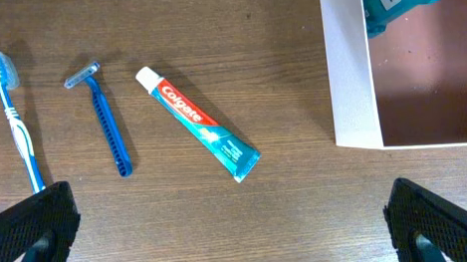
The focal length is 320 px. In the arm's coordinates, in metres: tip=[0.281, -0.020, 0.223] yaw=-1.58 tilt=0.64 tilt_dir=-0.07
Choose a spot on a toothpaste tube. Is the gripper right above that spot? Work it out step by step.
Toothpaste tube: at (232, 151)
Spot straight below the gripper: (222, 161)
Error right in the picture ≈ 0.010 m
Error up in the picture ≈ 0.009 m
Picture right, in the arm's axes = (cos(yaw), sin(yaw)) = (cos(-1.58), sin(-1.58)) = (-0.009, -1.000)
Picture up, in the arm's axes = (-sin(yaw), cos(yaw)) = (1.000, -0.009)
Move = error right · picture right + error up · picture up = 0.010 · (-0.009, -1.000) + 0.009 · (1.000, -0.009) = (0.009, -0.010) m
Target = tip + move = (0.281, -0.020) + (0.009, -0.010) = (0.290, -0.030) m
Distance to move = √(0.009² + (-0.010)²) = 0.013 m
Lined up (within 0.02 m)? 0.013 < 0.02, so yes
